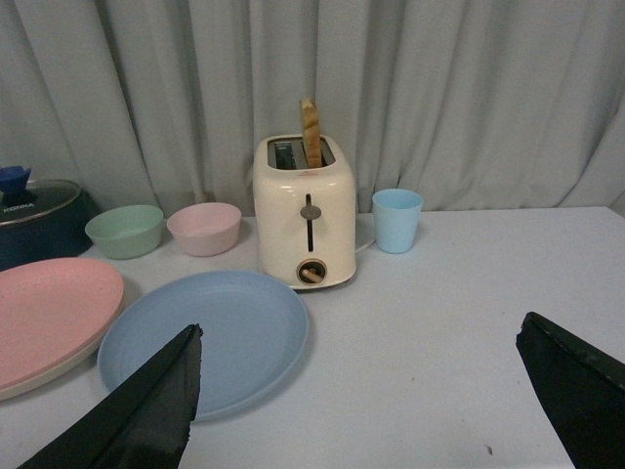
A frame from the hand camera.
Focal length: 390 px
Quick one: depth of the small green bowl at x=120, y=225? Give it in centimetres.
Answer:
66.6 cm.
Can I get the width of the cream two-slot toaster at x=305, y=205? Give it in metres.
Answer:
0.125 m.
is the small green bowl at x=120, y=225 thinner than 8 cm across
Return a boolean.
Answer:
False
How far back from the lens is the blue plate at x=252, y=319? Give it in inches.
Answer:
18.9 in.
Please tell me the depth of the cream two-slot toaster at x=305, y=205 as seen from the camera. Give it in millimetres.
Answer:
464 mm.
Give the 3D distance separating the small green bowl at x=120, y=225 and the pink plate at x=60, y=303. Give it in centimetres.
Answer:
18.6 cm.
